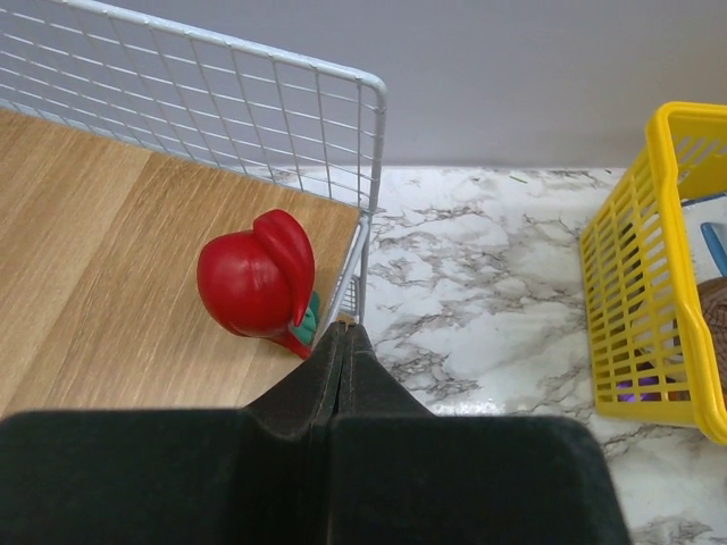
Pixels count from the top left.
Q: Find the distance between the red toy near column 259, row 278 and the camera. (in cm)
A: 12.8
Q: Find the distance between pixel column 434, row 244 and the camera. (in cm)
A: 63.9
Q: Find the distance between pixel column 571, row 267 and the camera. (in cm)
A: 63.2
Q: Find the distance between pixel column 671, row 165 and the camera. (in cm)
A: 40.7
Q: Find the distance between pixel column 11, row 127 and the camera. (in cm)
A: 19.5
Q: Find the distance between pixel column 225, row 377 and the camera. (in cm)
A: 15.9
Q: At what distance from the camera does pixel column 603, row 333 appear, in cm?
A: 54.6
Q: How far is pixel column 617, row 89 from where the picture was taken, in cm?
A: 54.2
